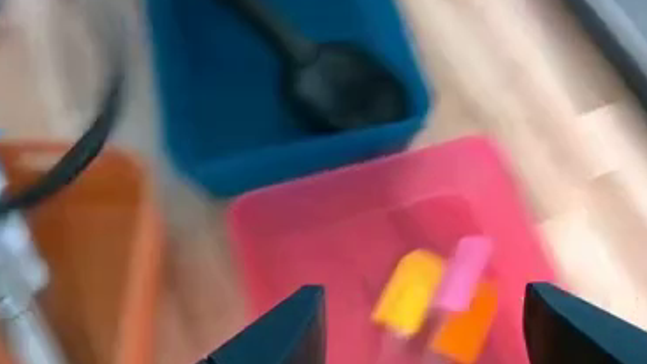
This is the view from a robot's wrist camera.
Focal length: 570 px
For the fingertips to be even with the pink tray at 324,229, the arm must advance 30.0 cm.
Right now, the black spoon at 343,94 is 34.8 cm from the gripper tips.
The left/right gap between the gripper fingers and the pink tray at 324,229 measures 5.4 cm to the left.
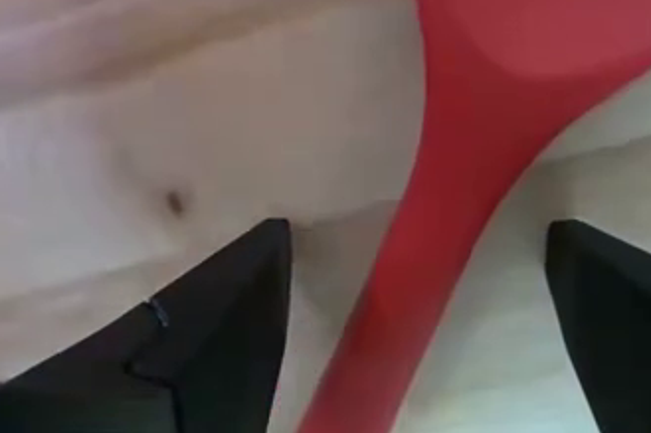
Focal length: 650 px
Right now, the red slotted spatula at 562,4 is 4.5 cm from the gripper tips.
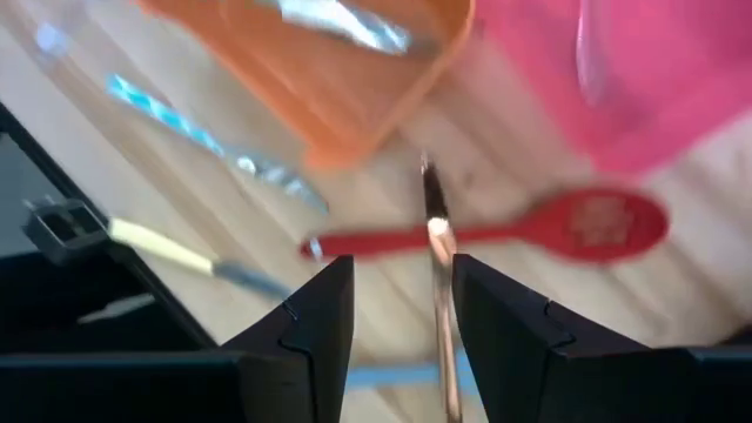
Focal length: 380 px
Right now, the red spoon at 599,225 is 21.5 cm from the gripper tips.
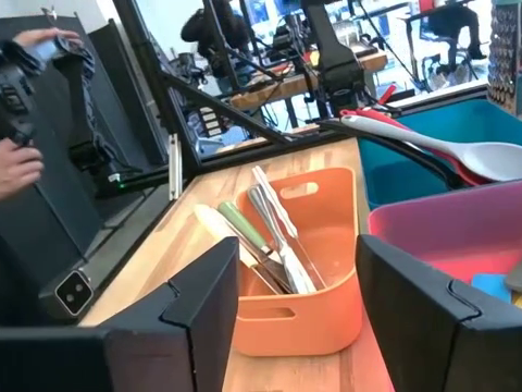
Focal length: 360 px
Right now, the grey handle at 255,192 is 31.2 cm from the gripper tips.
